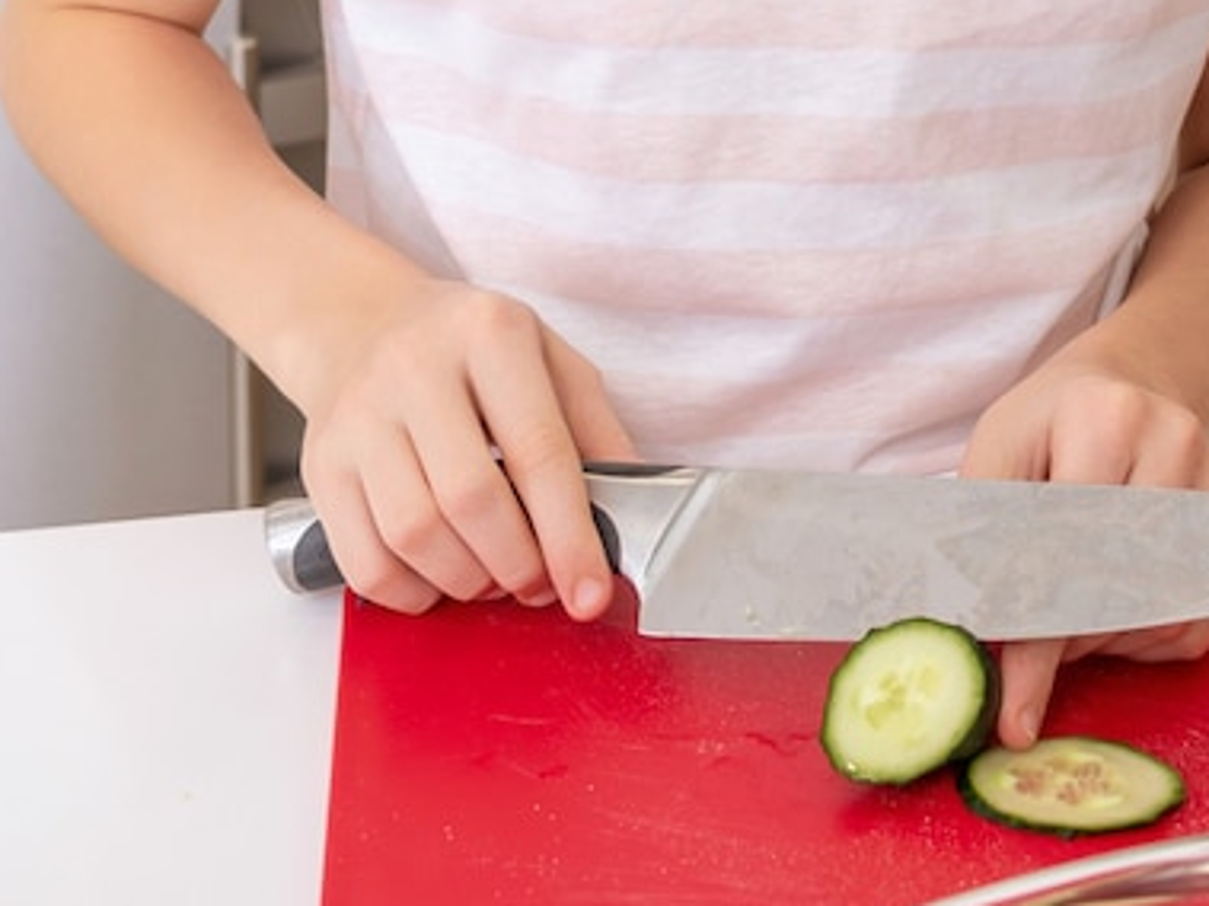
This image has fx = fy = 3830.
Going straight from the red cutting board @ (x=732, y=808) to the cucumber slice @ (x=1073, y=786) covers 9.3 centimetres.
The longest visible dimension of the cucumber slice @ (x=1073, y=786) is 6.1 centimetres.
From where the picture was taken, the chef's knife is about 108.1 centimetres away.
